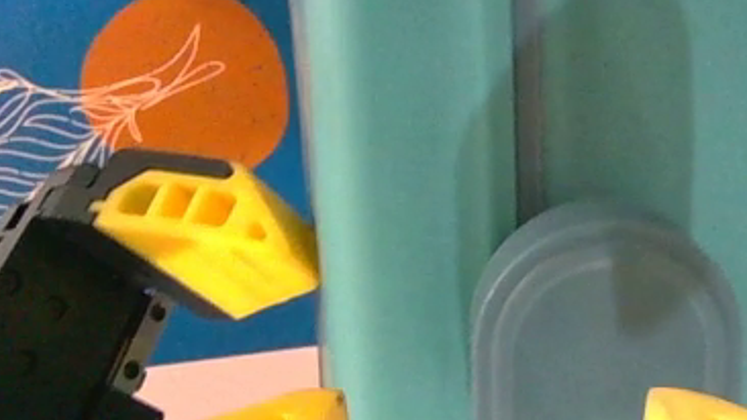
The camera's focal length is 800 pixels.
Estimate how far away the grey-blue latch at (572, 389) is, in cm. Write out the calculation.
Real size ≈ 3.5 cm
Edge pixels: (472, 389), (737, 389)
Apparent size = 737 − 472 = 265 px
Distance from the camera = focal length × real size ÷ apparent size = 800 × 3.5 ÷ 265 = 10.6 cm
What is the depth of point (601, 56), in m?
0.11
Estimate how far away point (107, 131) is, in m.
0.64
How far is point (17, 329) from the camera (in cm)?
21.8
